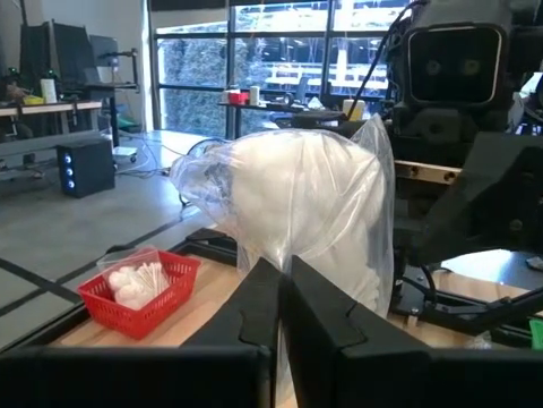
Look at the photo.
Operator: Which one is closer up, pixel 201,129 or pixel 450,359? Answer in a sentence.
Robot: In the comparison between pixel 201,129 and pixel 450,359, the closer to the camera is pixel 450,359.
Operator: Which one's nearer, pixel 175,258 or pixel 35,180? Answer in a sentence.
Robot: Weighing pixel 175,258 against pixel 35,180 for camera distance, the nearer is pixel 175,258.
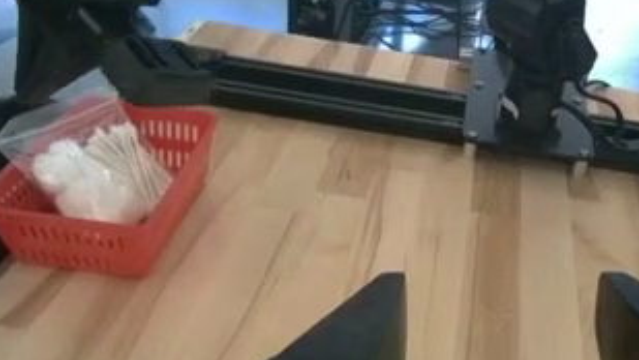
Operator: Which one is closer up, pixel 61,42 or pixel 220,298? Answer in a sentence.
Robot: In the comparison between pixel 61,42 and pixel 220,298, the closer to the camera is pixel 61,42.
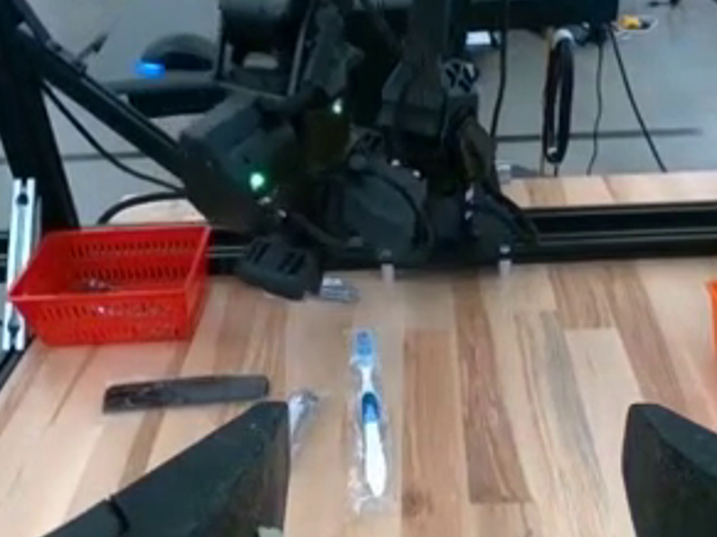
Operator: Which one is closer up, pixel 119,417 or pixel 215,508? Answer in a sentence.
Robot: In the comparison between pixel 119,417 and pixel 215,508, the closer to the camera is pixel 215,508.
